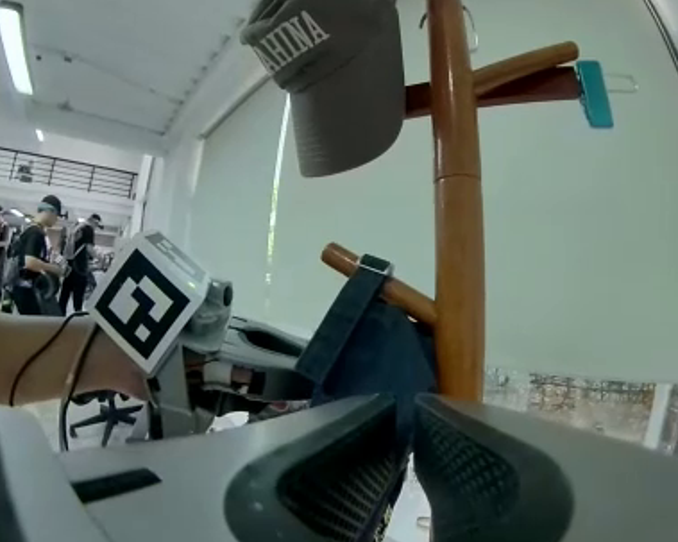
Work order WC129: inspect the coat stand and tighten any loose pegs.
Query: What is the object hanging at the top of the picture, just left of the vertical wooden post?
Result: A grey cap
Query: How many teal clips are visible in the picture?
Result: There is one teal clip visible.
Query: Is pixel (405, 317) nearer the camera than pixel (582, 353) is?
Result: Yes
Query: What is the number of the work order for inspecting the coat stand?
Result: The work order number is WC129.
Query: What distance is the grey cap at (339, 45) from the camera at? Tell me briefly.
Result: About 166 mm from the camera.
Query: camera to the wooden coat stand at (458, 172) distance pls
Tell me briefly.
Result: Roughly 148 mm.
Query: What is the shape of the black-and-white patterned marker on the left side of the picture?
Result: The marker is square.
